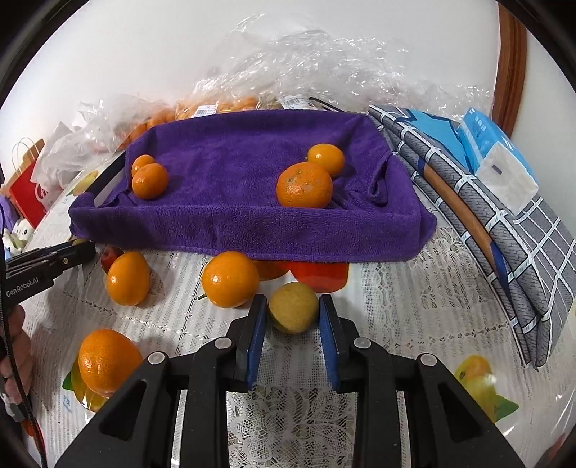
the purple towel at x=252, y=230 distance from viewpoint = 13 cm.
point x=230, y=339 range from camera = 8 cm.
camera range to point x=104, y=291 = 13 cm.
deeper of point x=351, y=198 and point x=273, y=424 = Point x=351, y=198.
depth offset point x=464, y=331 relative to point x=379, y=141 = -9 cm.
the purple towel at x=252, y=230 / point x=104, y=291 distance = 14 cm.
